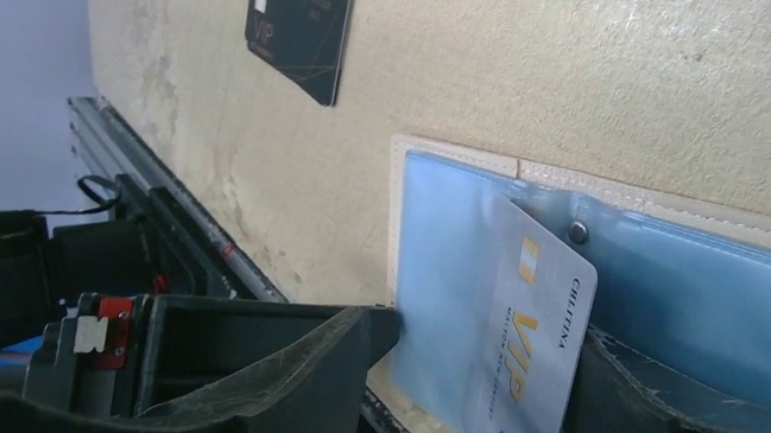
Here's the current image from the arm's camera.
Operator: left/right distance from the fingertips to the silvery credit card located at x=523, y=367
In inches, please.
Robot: right by 0.7 inches
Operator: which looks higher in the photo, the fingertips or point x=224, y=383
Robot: the fingertips
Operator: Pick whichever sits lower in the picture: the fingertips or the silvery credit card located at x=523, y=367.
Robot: the silvery credit card located at x=523, y=367
